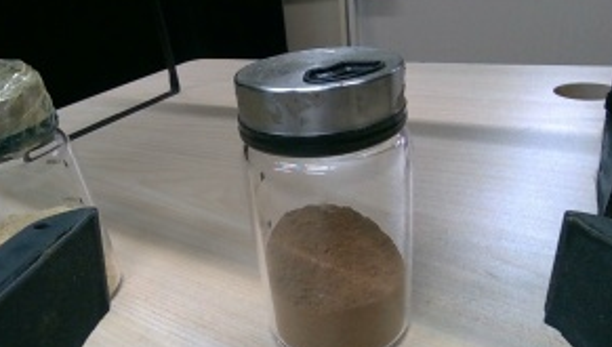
| the spot at pixel [459, 95] vs the spot at pixel [308, 38] nearer camera | the spot at pixel [459, 95] |
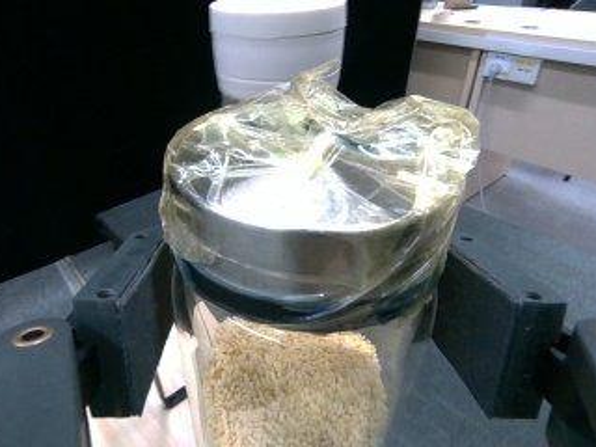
| the spot at pixel [563, 82] vs the spot at pixel [135, 58] nearer camera | the spot at pixel [135, 58] |
